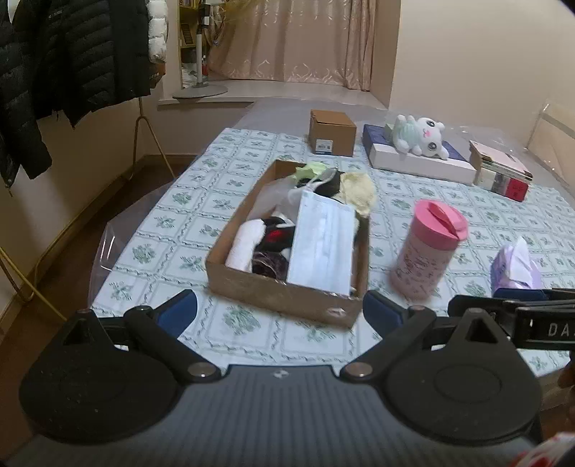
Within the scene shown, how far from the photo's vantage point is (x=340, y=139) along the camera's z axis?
30.13 inches

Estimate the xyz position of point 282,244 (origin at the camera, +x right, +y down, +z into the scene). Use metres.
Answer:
(0.004, 0.028, 0.443)

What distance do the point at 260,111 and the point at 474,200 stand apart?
94.7 centimetres

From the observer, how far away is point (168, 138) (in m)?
1.731

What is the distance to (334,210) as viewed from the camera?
420 mm

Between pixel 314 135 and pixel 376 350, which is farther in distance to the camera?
pixel 314 135

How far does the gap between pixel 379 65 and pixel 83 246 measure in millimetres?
2236

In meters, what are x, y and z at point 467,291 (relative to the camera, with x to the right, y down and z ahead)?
(0.337, 0.117, 0.387)

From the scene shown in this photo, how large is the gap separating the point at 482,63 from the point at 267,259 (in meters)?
1.828

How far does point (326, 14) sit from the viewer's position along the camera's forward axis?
1.667 metres

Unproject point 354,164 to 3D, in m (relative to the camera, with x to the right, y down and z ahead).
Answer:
(0.219, -0.185, 0.754)

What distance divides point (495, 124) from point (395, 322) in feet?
6.634

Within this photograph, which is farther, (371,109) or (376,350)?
(371,109)

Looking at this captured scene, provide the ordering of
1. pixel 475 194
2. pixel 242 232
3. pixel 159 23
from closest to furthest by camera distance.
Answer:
pixel 242 232
pixel 475 194
pixel 159 23

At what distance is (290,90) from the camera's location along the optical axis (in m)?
1.737

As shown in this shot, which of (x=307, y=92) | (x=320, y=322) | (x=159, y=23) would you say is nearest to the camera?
(x=320, y=322)

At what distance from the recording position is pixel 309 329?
13.54 inches

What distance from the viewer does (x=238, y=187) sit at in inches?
24.16

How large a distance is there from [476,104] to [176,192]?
1.810m

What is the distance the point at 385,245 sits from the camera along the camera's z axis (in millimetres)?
485

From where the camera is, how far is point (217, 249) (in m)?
0.369

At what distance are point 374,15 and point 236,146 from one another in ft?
6.037
